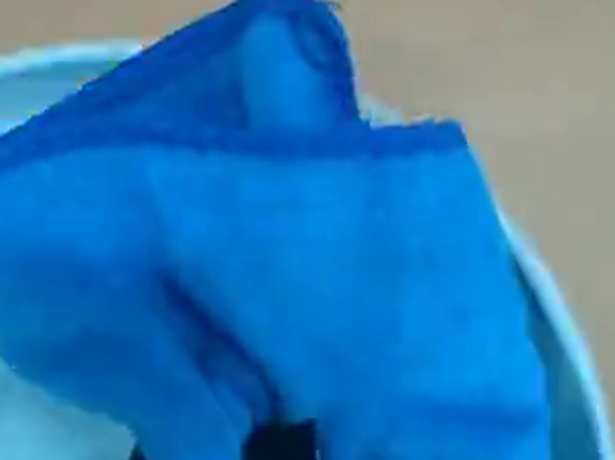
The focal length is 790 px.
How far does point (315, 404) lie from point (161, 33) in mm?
99

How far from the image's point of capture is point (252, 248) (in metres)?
0.129

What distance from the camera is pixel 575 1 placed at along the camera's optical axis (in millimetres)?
205

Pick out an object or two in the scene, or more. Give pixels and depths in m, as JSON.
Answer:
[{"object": "blue cloth", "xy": [272, 250], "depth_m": 0.130}]

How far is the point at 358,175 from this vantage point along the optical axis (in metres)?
0.131

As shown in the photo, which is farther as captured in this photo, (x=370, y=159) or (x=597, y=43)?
(x=597, y=43)

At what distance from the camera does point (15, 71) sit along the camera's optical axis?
0.151 metres

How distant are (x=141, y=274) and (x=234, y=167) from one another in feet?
0.076

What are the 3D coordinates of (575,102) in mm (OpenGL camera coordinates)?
(69, 33, -203)

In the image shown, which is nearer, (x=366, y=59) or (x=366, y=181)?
(x=366, y=181)

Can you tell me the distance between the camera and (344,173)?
130mm

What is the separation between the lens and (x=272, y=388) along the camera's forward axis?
0.132m

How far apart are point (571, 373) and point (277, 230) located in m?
0.080

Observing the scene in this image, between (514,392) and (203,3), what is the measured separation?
114 mm

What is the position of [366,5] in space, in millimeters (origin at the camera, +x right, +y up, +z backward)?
(14, 56, -195)

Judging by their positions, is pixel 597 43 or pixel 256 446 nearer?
pixel 256 446

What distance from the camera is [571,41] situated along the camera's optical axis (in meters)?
0.204

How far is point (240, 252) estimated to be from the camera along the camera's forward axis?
12.9 centimetres
